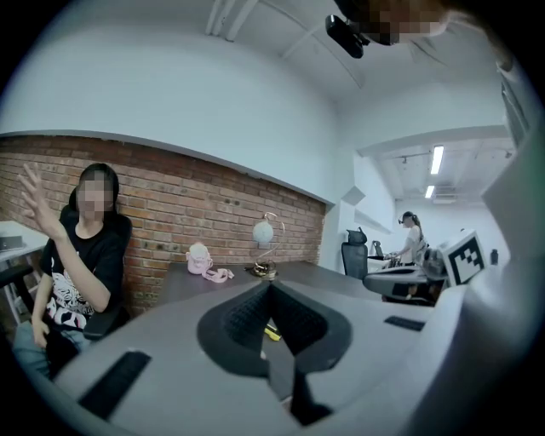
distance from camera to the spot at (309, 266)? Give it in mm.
1101 mm.
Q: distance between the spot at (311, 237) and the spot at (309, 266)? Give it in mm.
335 mm.
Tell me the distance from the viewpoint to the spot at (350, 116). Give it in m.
1.358 m.
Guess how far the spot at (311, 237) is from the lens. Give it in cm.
133.0 cm.
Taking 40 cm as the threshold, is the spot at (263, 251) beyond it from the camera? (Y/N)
Y.
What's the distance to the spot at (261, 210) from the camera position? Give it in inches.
39.0 in.
